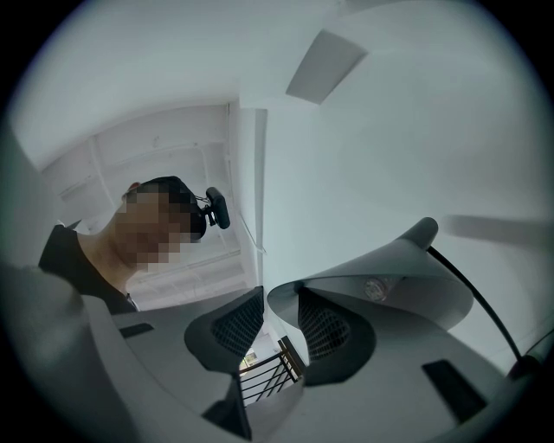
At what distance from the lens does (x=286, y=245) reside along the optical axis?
2.691ft

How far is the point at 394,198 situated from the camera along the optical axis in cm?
24.5

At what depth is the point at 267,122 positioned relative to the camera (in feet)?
2.125

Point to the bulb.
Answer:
[374,288]

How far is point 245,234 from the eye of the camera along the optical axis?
175.5 cm

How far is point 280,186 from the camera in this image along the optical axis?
2.320 ft

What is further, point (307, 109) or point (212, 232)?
point (212, 232)

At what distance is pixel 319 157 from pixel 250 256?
5.633ft

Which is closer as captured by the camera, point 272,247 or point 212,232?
point 272,247

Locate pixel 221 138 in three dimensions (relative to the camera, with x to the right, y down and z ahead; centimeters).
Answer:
(-71.3, -101.0, 131.9)

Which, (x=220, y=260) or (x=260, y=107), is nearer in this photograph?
(x=260, y=107)

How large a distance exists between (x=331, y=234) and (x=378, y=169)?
0.266 metres

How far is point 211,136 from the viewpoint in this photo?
1.248m

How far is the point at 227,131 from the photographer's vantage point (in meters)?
1.291

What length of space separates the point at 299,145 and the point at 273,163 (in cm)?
25.0

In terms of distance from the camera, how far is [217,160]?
4.909 feet

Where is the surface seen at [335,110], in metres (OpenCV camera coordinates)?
(0.160, -0.335, 0.299)

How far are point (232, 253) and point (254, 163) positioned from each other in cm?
257.1
